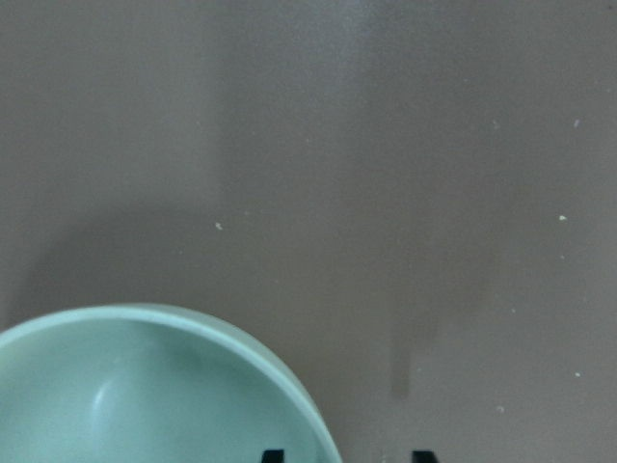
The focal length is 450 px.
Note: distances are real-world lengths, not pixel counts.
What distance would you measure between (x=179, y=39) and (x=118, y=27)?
24mm

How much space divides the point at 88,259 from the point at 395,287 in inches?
4.87

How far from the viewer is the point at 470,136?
0.173m

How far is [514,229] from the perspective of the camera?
176 millimetres

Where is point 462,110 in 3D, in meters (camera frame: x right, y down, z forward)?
(0.059, -0.046, 0.173)

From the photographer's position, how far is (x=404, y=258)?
17.8cm

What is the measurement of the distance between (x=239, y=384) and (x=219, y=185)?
80 millimetres

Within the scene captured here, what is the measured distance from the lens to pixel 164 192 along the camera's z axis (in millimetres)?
176

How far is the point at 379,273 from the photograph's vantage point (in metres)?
0.178

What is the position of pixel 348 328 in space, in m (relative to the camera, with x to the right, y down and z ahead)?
(0.016, 0.040, 0.180)

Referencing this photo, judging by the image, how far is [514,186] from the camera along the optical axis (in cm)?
17.5

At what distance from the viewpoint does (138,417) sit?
0.591 feet

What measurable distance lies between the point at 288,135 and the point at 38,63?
0.101 metres

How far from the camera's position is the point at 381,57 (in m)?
0.171

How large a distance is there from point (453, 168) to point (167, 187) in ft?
0.370

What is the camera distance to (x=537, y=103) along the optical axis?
0.172 meters

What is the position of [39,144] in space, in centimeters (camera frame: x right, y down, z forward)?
(-10.6, -3.4, 17.5)

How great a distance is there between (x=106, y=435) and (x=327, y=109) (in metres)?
0.157
